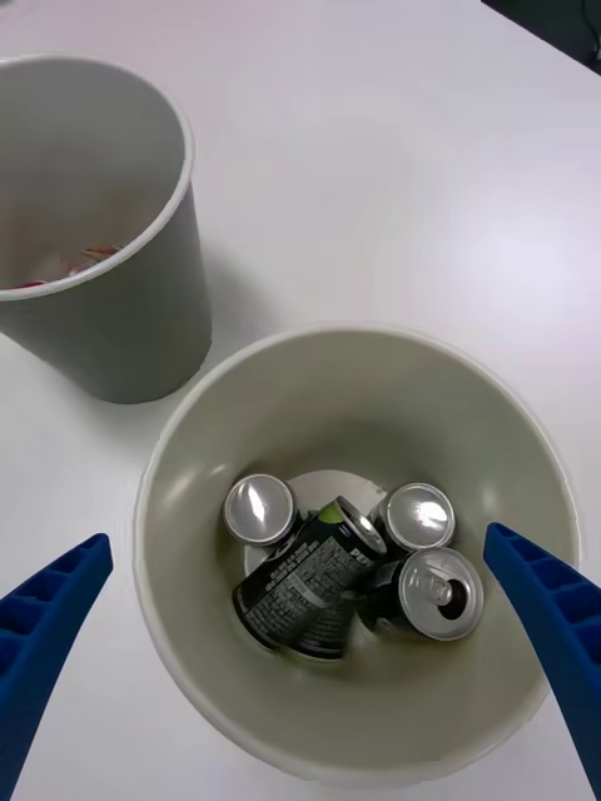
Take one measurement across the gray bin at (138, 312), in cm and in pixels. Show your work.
Physical size ~ 27.4 cm
Edge pixels: (105, 64), (105, 401)
Apparent size = 401 - 64 = 337 px
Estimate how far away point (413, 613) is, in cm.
28.6
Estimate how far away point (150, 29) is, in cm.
68.9
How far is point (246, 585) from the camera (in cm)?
33.3
